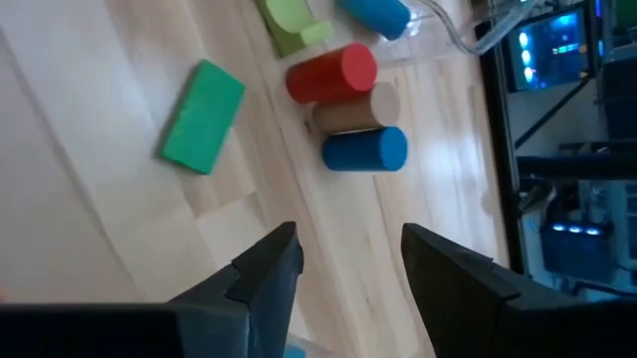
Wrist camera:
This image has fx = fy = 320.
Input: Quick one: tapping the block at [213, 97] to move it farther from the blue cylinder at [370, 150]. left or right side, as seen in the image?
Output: Right
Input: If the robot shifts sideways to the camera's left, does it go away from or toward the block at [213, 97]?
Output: Toward
